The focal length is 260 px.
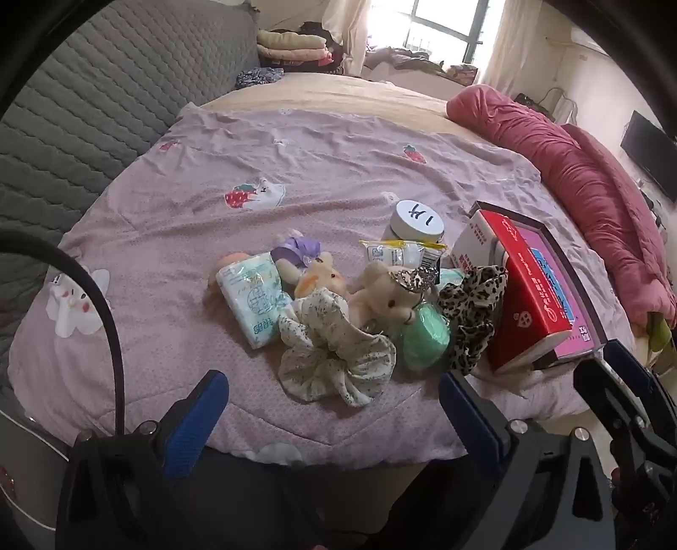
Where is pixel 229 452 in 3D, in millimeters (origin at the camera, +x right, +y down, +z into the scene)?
(-94, 140, 186)

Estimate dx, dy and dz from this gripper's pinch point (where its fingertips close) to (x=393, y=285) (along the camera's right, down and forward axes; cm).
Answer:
(4.0, -4.1, 4.6)

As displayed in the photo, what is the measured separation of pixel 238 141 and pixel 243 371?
19.54 inches

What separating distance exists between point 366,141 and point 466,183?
0.249 m

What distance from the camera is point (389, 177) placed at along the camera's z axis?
1.489ft

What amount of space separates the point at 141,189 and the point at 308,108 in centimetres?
58.5

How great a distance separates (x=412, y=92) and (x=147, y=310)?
1.887m

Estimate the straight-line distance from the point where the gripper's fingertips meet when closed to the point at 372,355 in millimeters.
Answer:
66

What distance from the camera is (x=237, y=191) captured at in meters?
0.358

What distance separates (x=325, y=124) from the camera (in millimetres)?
559

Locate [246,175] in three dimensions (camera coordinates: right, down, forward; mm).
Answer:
(-152, -203, 389)

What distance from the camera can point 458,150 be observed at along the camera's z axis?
25.02 inches

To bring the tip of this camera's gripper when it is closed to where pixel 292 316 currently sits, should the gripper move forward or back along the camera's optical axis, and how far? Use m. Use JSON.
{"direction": "forward", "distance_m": 0.081}

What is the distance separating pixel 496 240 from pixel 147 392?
0.391 meters

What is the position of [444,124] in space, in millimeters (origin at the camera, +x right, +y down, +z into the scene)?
(463, -728, 863)

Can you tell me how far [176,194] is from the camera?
335mm

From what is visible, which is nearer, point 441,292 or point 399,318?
point 399,318

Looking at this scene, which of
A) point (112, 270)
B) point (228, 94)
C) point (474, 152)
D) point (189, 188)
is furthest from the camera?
point (228, 94)

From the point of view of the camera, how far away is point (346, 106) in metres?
0.745

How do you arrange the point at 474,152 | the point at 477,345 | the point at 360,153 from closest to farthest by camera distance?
1. the point at 477,345
2. the point at 360,153
3. the point at 474,152

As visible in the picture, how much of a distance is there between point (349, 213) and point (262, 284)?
193 millimetres

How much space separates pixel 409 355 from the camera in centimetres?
21.8

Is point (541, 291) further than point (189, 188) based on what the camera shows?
No

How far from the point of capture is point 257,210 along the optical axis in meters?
0.316

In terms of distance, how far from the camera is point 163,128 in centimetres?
51.3

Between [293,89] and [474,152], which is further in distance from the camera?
[293,89]

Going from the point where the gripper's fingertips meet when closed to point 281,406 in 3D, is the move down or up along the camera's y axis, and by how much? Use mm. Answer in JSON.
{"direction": "down", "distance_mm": 60}
